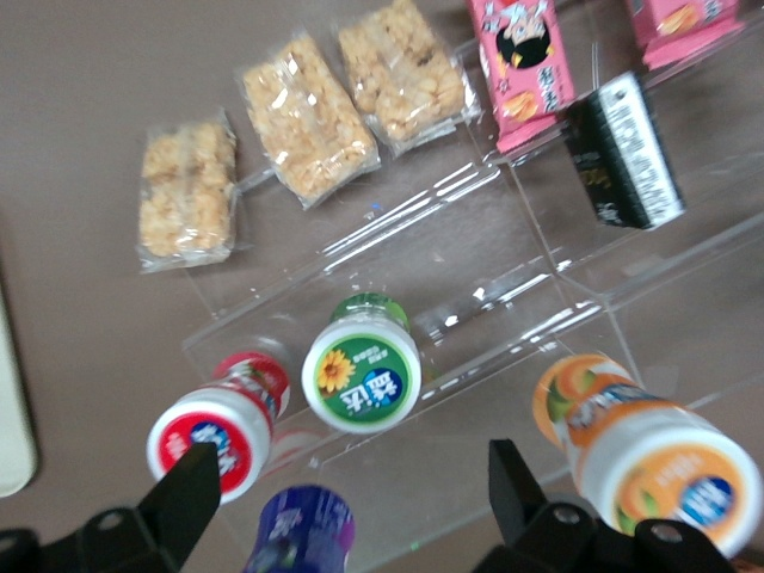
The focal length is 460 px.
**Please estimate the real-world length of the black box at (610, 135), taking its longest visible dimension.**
72 mm.

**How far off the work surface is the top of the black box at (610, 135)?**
140 mm.

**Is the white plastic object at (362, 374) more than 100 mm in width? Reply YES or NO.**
NO.

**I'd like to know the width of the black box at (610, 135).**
46 mm.

